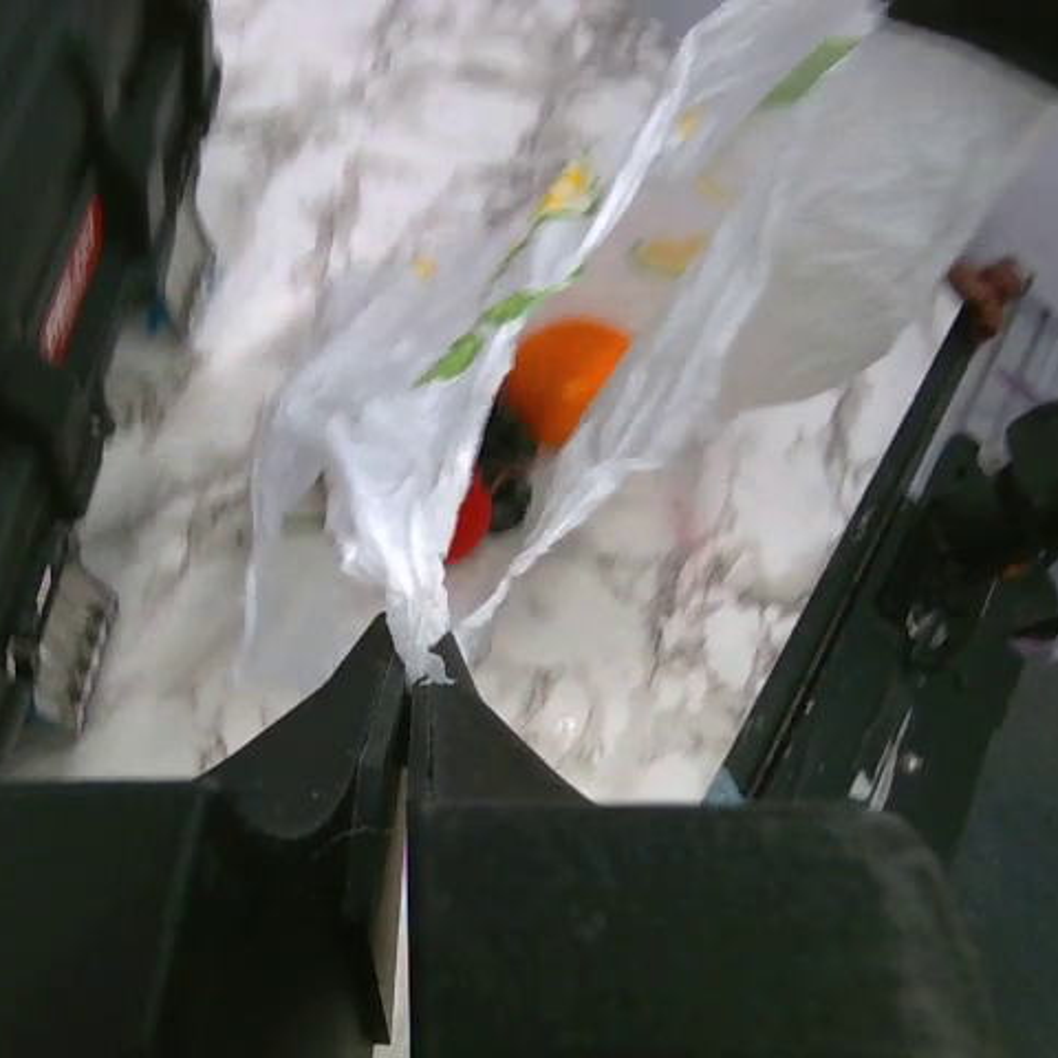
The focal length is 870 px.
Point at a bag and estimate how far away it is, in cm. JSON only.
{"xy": [787, 241], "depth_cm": 29.0}
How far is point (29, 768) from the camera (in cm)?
38.4
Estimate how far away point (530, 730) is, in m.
0.466
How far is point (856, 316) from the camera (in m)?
0.312
